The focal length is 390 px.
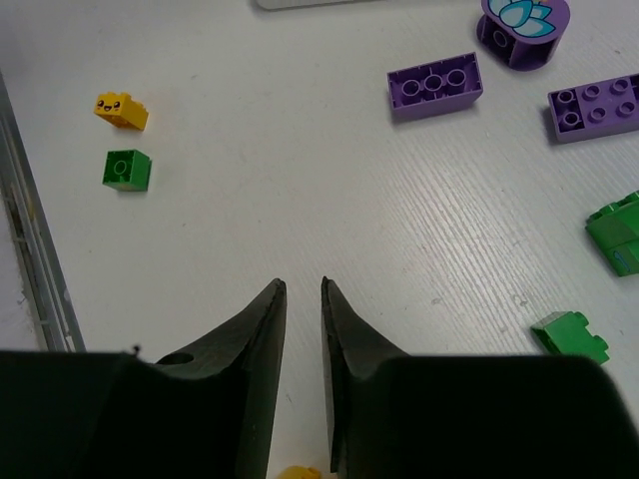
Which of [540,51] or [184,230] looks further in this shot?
[184,230]

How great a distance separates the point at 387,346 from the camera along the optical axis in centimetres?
8.8

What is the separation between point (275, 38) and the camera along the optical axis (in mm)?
353

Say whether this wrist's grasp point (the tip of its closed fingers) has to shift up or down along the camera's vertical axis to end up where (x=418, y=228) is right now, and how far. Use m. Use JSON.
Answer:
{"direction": "up", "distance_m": 0.029}

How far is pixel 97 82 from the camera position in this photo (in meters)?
0.404

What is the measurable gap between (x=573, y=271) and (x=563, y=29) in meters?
0.160

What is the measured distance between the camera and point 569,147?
27.0 centimetres

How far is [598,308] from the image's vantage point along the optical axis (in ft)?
0.813

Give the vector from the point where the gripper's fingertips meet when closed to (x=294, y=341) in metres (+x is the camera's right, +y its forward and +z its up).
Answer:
(-0.013, 0.148, -0.057)

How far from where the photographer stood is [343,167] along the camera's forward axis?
312 mm

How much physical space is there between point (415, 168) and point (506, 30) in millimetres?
109

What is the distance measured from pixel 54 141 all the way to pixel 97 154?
6.4 cm

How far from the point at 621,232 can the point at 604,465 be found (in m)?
0.249

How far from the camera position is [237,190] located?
0.335 meters

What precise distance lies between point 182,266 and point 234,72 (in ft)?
0.603

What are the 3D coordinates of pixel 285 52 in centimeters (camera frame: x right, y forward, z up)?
(-3.1, 34.7, 17.2)

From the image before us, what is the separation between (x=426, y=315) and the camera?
0.903 feet

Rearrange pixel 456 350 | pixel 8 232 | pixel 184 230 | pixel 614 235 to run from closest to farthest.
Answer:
1. pixel 614 235
2. pixel 456 350
3. pixel 184 230
4. pixel 8 232

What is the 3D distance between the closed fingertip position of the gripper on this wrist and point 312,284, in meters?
0.153

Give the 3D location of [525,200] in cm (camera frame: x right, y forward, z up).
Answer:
(14.4, 27.1, 3.2)

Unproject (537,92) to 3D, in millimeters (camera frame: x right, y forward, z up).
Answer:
(159, 282, 112)

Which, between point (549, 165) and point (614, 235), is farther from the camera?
point (549, 165)

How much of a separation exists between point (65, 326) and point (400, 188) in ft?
1.088

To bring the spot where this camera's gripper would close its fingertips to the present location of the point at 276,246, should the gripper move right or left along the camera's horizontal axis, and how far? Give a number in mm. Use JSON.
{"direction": "left", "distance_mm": 29}

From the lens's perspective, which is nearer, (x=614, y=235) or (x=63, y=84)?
(x=614, y=235)

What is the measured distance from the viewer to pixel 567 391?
32mm

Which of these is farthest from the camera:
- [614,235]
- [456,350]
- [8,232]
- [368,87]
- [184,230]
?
[8,232]
